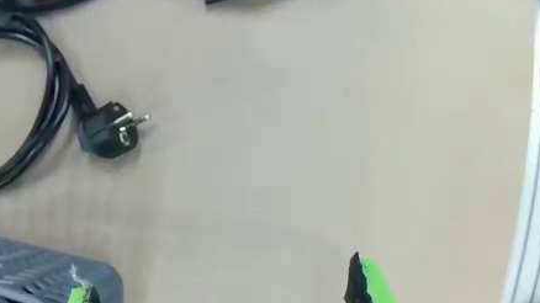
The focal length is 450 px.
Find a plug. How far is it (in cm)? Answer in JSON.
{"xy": [106, 128], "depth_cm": 29.9}
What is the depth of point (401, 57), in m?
0.31
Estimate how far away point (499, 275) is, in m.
0.31
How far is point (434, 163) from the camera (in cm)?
31.0
